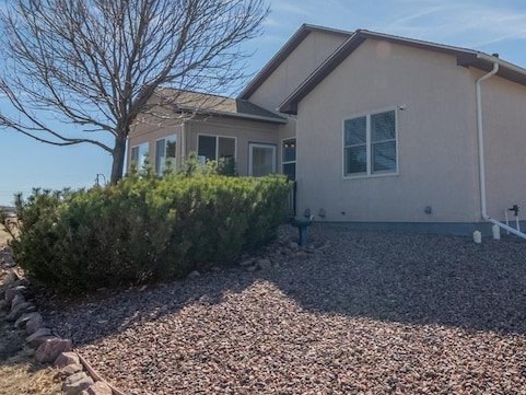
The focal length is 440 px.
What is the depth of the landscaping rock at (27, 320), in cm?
475.8
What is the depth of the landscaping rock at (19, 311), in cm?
505.9
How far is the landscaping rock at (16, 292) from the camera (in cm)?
564.8
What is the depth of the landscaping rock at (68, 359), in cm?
370.1
